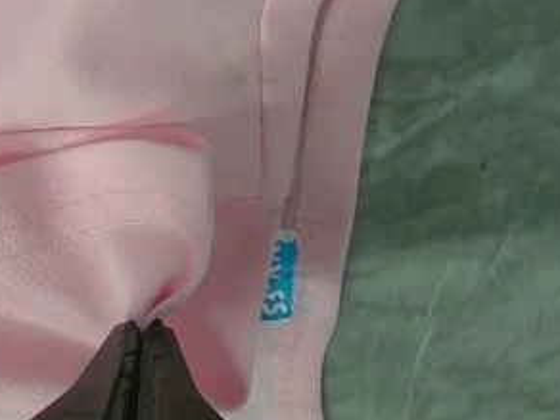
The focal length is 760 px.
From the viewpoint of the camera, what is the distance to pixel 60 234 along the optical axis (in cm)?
15.5

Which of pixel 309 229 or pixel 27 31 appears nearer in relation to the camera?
pixel 27 31

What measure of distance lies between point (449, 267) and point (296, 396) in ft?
0.16

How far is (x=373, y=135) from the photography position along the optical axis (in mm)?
164

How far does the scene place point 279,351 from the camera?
0.18 m

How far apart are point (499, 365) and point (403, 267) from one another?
38 mm

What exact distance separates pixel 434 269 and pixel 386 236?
0.01 meters

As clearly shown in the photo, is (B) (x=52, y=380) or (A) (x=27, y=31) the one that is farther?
(B) (x=52, y=380)

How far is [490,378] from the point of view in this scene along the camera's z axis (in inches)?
7.58

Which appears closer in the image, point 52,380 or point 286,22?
point 286,22

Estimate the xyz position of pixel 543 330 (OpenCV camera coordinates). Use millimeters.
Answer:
(62, 29, 187)

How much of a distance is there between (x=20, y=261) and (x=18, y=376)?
32 millimetres

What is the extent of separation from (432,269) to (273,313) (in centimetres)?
3.8

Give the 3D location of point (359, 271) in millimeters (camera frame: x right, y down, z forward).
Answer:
(18, 14, 177)

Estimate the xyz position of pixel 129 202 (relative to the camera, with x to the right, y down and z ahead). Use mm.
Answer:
(-31, -2, 154)

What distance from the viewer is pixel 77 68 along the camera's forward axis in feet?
0.48

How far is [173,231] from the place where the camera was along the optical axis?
6.03 inches

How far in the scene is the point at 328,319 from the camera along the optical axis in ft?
0.59

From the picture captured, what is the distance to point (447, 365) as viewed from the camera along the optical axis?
0.19 metres

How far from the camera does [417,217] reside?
0.566 ft

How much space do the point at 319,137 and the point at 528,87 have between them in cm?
4.3
